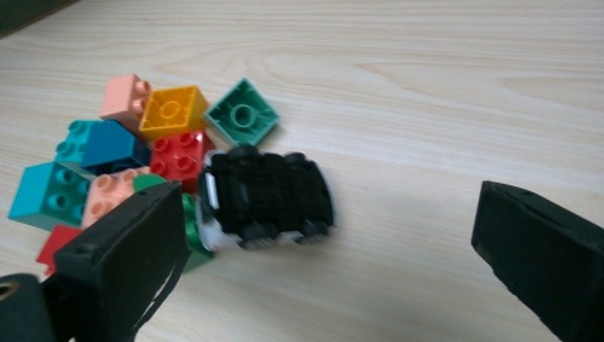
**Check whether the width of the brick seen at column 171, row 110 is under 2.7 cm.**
No

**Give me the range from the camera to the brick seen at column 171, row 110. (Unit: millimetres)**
196

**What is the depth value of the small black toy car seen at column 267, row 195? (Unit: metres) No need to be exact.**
0.13

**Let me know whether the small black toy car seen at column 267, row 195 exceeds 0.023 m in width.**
Yes

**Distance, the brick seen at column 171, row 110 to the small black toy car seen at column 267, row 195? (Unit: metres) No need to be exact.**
0.11

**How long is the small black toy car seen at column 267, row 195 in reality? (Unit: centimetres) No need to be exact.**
6

